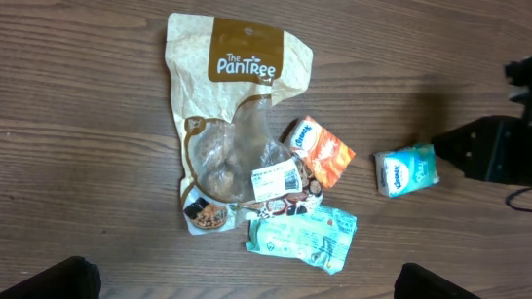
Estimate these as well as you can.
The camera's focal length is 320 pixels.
Q: To get to the orange packet at 325,154, must the tan Pantree pouch move right or left in the picture?
A: Right.
Q: The light-green packet at 308,237: move left or right to align with the gripper?
A: Left.
Q: Which direction, right or left, takes the gripper farther from the white barcode label?
A: Left.
Q: Down or up: in the picture, where is the orange packet at 325,154 compared with the tan Pantree pouch?
A: Down.
